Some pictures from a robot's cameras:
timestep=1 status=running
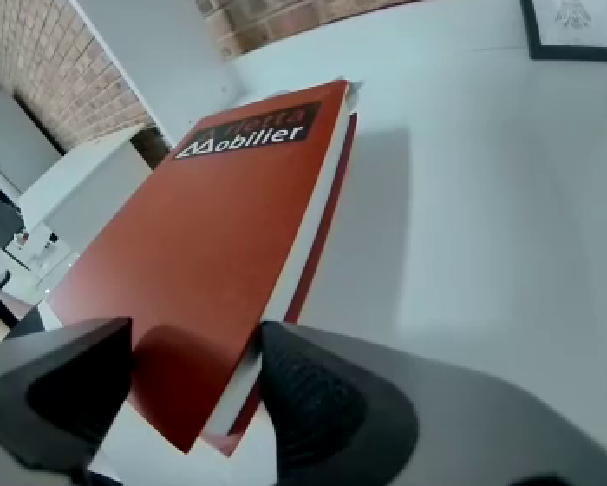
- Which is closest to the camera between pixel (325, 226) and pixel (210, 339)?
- pixel (210, 339)
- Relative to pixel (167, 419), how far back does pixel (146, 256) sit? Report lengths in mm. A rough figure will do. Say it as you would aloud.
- thirty-eight millimetres
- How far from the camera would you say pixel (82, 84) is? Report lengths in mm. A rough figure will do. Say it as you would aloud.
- seven hundred sixty-four millimetres
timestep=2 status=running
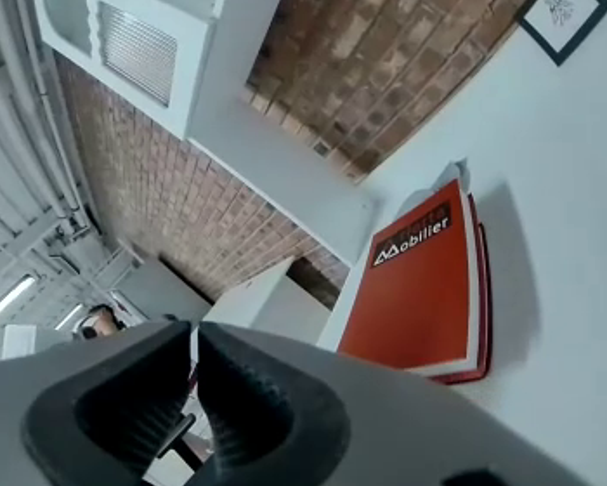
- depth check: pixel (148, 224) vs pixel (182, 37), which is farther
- pixel (148, 224)
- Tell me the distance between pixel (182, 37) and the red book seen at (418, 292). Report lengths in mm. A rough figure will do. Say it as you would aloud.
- five hundred twelve millimetres
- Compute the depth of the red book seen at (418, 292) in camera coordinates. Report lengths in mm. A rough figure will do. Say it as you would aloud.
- three hundred seven millimetres
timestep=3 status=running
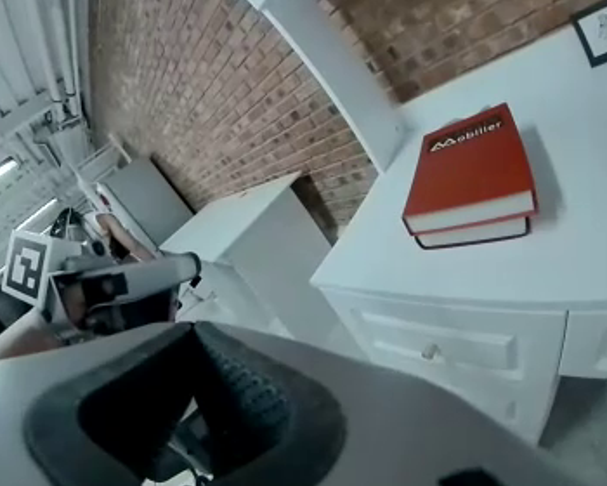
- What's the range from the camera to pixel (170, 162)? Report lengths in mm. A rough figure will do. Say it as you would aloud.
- two thousand twelve millimetres
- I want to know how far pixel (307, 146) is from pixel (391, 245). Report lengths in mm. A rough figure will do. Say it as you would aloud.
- eight hundred nineteen millimetres
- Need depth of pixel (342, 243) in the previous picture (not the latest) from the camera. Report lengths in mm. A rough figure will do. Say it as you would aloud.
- six hundred sixty-six millimetres
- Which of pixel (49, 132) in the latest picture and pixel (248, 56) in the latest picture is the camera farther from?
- pixel (49, 132) in the latest picture
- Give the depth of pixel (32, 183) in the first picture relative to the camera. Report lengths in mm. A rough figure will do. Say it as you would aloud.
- one thousand three hundred thirteen millimetres
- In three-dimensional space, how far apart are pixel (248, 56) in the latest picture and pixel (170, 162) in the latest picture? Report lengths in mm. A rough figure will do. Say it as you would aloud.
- one thousand four hundred forty-two millimetres
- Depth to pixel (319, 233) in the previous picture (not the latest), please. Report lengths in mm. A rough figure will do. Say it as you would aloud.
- six hundred forty-one millimetres
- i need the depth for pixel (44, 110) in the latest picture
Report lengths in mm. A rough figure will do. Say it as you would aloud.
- one thousand six hundred twenty-two millimetres
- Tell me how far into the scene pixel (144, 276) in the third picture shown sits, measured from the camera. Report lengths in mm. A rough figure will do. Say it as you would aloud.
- one hundred ninety-six millimetres
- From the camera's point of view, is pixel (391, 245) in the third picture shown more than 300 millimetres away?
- yes
